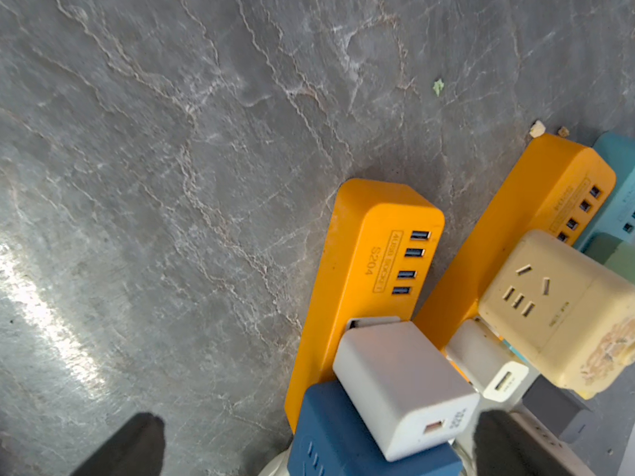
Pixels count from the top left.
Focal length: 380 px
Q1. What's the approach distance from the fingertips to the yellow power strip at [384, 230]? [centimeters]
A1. 9.7 cm

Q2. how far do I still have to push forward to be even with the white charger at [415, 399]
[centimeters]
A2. 4.9 cm

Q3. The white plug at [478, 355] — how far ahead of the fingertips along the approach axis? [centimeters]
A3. 9.8 cm

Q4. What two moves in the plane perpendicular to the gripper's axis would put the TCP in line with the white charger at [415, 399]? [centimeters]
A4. right 4.5 cm, down 5.0 cm

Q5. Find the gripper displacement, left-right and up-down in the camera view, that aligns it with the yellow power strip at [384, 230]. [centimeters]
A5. right 3.5 cm, up 0.1 cm

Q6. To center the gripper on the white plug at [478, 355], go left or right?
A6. right

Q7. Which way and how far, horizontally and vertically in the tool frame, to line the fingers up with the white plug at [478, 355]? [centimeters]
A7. right 9.6 cm, down 7.6 cm

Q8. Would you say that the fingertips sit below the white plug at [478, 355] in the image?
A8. yes

